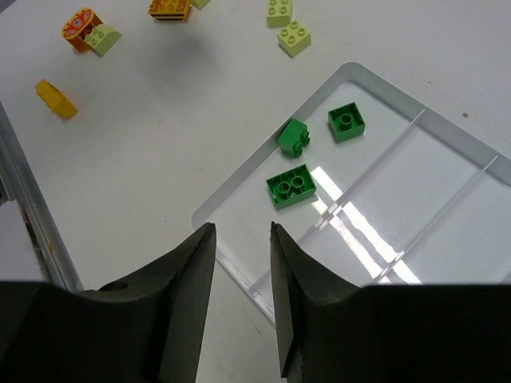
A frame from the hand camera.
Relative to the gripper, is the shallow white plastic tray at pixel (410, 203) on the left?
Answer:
No.
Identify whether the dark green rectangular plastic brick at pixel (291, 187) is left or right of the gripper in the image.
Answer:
right
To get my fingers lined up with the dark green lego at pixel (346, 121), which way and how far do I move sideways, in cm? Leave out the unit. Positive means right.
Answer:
11.0
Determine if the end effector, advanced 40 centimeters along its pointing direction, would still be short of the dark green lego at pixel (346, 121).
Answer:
No.
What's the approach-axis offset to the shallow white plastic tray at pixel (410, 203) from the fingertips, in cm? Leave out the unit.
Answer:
12.1
